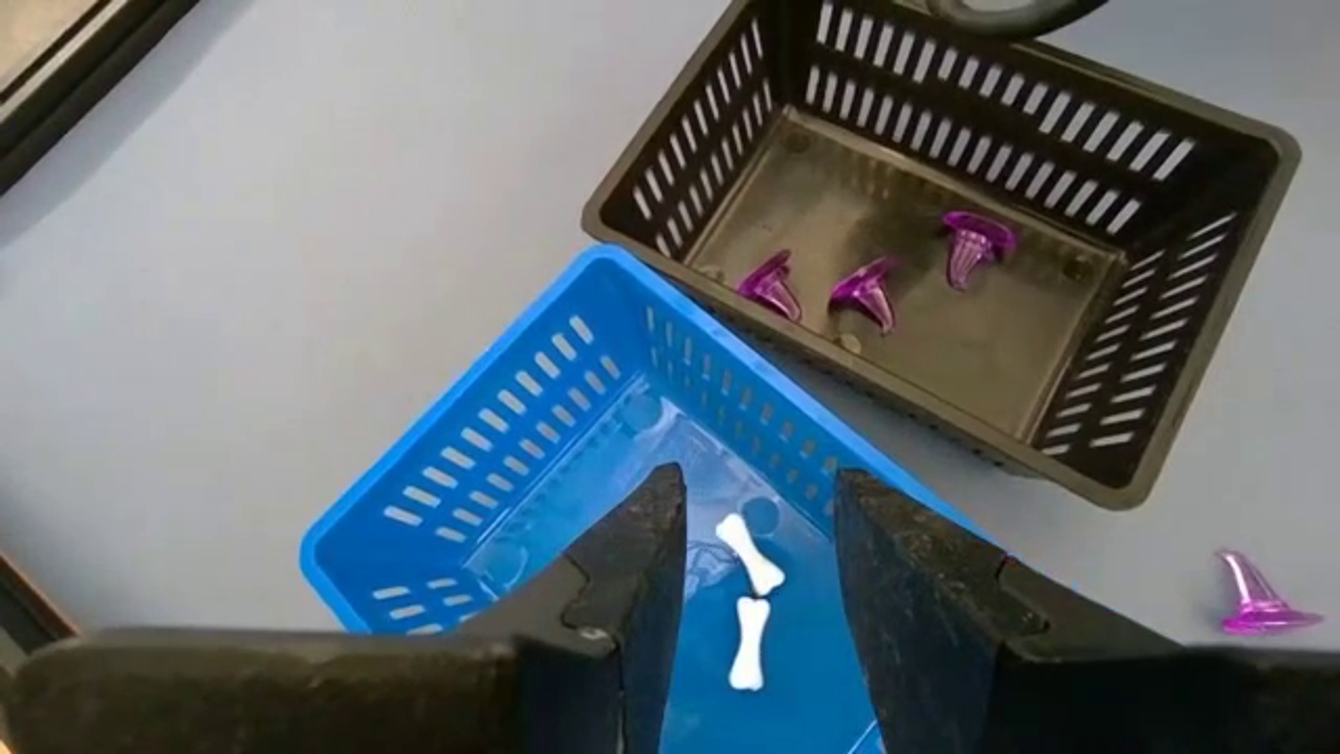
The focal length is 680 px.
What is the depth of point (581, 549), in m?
0.07
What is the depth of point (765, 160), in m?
0.24
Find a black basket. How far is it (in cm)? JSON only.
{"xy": [1173, 315], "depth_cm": 17.2}
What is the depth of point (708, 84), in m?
0.20
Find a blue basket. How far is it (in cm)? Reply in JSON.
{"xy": [490, 495], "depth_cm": 20.6}
